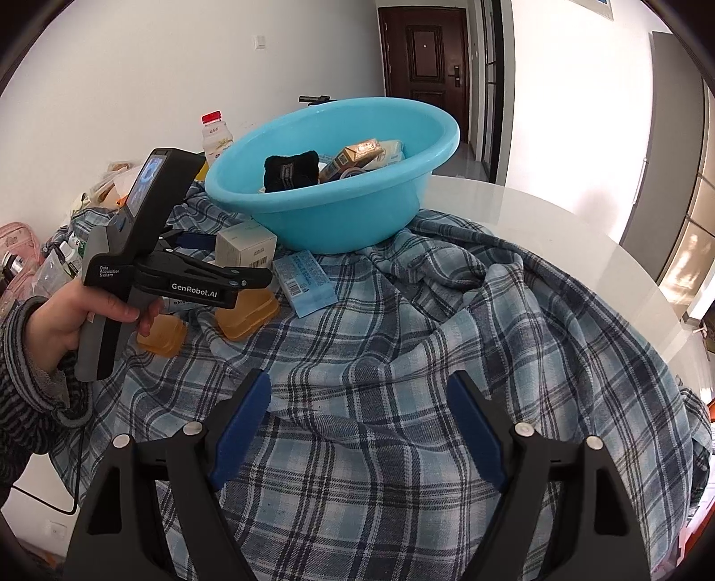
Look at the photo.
How far are the blue plastic basin at (348,214) and the blue RAISON box at (309,289) from each other? -> 0.077 m
Camera distance of the blue plastic basin? -> 0.242 m
i wonder if the blue RAISON box is wider than 0.063 m -> no
